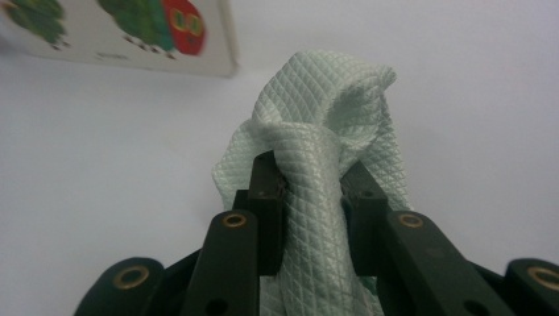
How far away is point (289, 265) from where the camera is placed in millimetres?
74

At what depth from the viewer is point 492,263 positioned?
5.59 inches

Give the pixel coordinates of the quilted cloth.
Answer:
[330,112]

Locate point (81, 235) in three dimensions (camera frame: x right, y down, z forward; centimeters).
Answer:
(-11.0, 4.3, 15.9)

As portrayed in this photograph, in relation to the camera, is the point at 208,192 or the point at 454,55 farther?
the point at 454,55

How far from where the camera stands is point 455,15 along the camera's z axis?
237 mm

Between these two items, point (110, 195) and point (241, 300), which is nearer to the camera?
point (241, 300)

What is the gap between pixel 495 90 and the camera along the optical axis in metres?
0.195

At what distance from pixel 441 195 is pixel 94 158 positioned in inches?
8.38

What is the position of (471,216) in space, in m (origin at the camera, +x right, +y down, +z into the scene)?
(0.104, 0.032, 0.154)

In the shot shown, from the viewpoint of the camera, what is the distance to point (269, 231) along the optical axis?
0.241 ft

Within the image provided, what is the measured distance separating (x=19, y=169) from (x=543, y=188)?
0.316 meters

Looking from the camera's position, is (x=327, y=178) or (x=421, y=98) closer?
(x=327, y=178)

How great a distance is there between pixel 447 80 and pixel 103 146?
0.788 ft

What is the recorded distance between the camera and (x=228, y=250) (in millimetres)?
58

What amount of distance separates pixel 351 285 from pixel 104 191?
0.526 feet

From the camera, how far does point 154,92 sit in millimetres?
210

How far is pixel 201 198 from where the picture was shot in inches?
6.54
